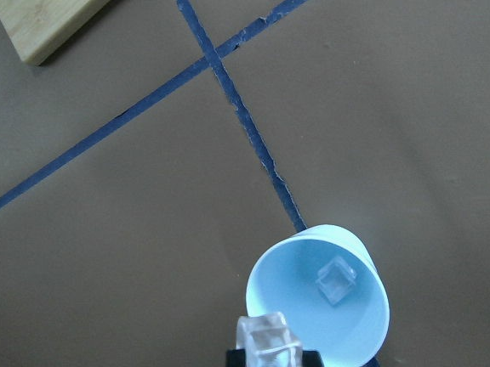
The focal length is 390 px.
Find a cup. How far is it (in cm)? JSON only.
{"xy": [319, 298], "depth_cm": 27.7}
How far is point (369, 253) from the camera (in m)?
0.282
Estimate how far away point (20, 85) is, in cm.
38.0
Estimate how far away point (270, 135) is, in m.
0.302
